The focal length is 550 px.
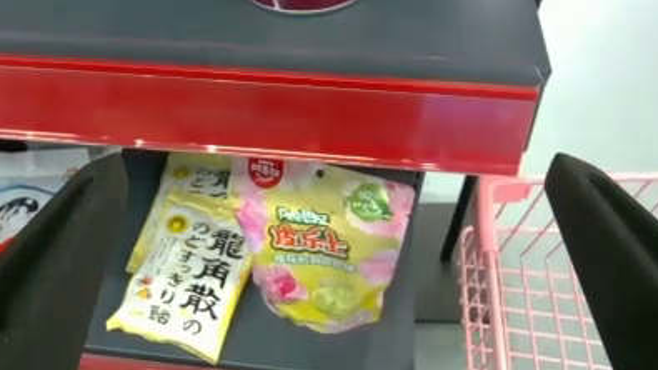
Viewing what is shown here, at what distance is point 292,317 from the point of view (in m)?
0.593

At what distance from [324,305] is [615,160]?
3.988 feet

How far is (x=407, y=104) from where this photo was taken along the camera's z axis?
234 mm

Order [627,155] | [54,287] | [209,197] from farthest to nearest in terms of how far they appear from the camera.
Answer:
1. [627,155]
2. [209,197]
3. [54,287]

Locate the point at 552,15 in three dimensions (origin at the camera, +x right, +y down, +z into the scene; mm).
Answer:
(715, -543, 1821)

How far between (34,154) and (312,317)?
0.402 metres

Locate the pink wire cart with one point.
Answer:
[550, 362]

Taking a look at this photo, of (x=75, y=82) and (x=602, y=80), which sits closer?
(x=75, y=82)

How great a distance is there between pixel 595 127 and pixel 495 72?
1490 millimetres

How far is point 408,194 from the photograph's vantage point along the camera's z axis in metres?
0.477

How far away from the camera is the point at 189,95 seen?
9.36 inches

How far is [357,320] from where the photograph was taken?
587mm

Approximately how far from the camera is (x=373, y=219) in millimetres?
482

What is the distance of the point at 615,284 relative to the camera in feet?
0.329

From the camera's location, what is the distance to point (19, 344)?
7.3 cm

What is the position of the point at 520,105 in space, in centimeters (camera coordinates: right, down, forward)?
(7.9, -3.2, 23.3)

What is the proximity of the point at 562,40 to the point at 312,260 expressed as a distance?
1.526 m

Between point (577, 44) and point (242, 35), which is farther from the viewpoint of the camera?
point (577, 44)
